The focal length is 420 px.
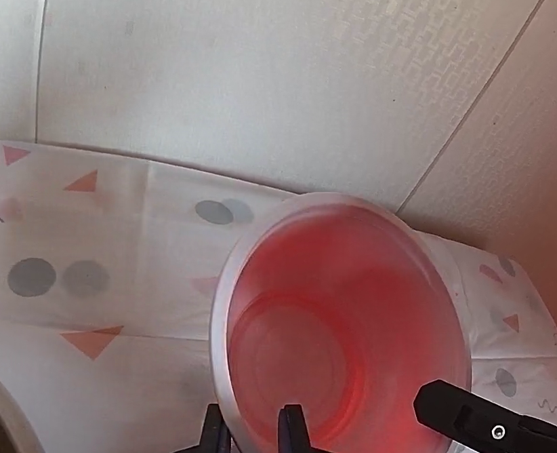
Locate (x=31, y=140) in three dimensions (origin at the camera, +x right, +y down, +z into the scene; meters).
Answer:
(-0.212, -0.086, 0.315)

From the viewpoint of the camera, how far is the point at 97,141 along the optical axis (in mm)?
335

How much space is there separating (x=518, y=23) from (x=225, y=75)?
11.01 inches

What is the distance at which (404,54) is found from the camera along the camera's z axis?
13.19 inches

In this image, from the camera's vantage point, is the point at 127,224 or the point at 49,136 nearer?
the point at 127,224

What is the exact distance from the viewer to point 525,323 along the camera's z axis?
0.39 metres

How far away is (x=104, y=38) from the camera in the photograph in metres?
0.28

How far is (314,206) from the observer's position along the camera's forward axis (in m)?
0.15

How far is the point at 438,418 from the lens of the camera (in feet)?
0.45

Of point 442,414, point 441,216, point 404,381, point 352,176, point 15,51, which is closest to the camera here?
point 442,414

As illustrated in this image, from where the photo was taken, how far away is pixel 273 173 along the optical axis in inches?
15.83

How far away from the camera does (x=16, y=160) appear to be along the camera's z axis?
0.29 meters

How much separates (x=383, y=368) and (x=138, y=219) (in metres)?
0.20

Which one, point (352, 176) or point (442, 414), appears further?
point (352, 176)

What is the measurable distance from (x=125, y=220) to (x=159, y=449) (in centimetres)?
16.2

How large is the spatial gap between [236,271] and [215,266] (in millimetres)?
162

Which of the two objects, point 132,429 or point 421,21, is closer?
point 132,429

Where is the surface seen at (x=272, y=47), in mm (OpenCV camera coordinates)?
(-3, -145, 313)

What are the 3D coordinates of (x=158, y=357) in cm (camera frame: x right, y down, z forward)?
(-6.7, 7.2, 21.7)

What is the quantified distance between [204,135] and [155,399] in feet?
0.77

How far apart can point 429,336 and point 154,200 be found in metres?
0.22

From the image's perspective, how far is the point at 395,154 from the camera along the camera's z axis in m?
0.42

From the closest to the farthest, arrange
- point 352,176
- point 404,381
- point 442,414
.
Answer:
1. point 442,414
2. point 404,381
3. point 352,176
